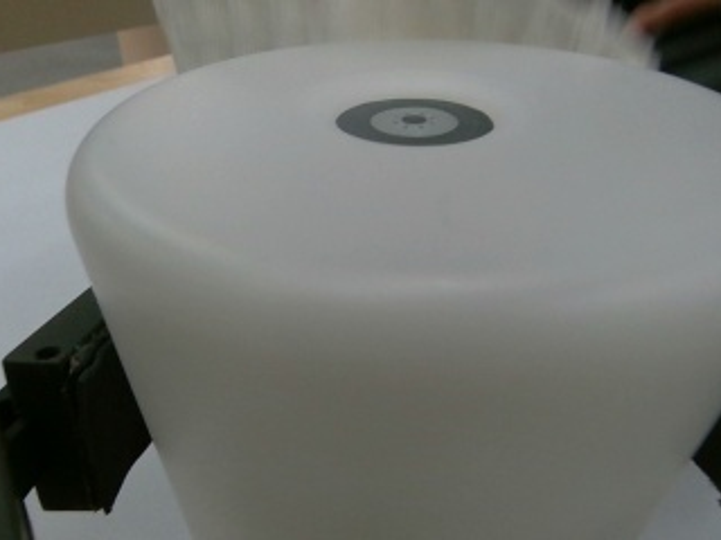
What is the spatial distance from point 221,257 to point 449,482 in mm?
36

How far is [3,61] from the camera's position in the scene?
1305 mm

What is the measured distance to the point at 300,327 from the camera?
4.7 cm

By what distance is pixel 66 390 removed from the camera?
0.218 ft

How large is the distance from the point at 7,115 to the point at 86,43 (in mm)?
1338

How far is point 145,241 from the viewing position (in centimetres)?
5.2

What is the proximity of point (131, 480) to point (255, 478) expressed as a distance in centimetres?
12.6

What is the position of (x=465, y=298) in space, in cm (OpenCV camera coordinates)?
(1.0, 0.3, 4.7)

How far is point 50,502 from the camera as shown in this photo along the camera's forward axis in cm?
7.4

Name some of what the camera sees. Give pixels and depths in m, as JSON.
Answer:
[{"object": "white cup", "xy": [429, 316], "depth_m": 0.047}]

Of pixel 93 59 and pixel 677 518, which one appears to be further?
pixel 93 59

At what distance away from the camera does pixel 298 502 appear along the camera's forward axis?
6.1 cm

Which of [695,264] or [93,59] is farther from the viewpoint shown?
[93,59]

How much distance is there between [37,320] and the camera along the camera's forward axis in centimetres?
20.7

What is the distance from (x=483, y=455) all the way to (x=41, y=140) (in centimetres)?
36.7

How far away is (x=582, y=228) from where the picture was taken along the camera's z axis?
5.3 centimetres

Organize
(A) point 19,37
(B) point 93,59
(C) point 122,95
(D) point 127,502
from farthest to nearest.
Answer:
(B) point 93,59, (A) point 19,37, (C) point 122,95, (D) point 127,502

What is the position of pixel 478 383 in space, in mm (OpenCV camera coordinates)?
(11, 11, 48)
